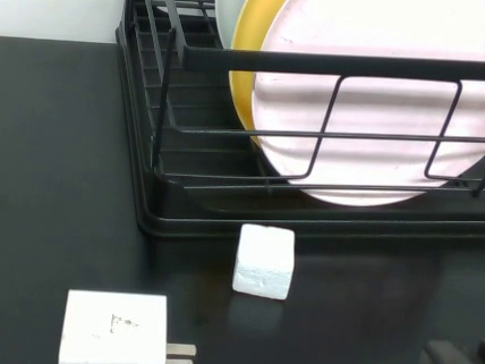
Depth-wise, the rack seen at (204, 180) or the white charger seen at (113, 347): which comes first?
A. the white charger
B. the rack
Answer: A
